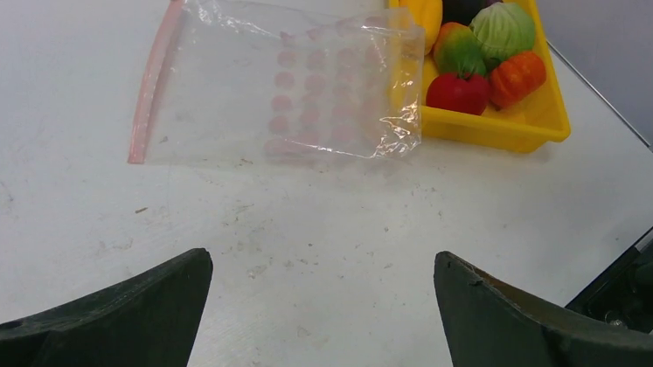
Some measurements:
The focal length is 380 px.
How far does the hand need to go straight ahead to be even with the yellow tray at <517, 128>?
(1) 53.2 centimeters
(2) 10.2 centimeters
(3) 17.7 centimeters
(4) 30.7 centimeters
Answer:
4
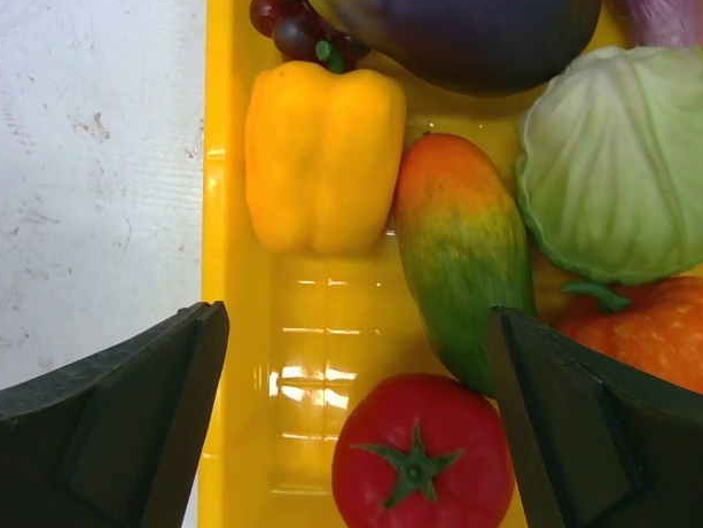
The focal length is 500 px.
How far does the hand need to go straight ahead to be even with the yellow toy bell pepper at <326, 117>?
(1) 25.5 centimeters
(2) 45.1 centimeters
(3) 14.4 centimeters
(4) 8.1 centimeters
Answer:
4
